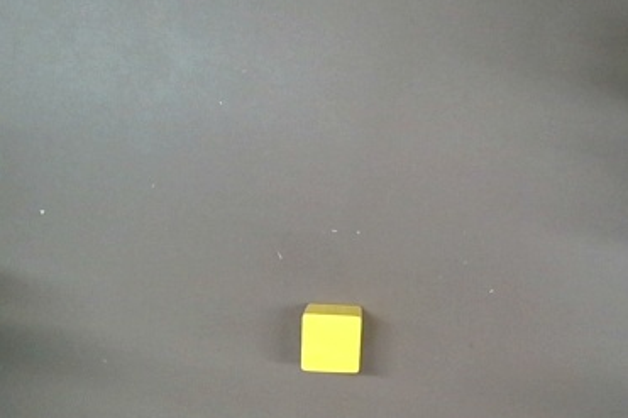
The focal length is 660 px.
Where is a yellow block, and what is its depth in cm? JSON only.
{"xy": [330, 325], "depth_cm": 55.4}
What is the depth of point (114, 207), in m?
0.590
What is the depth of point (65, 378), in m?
0.614
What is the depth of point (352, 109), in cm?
57.3
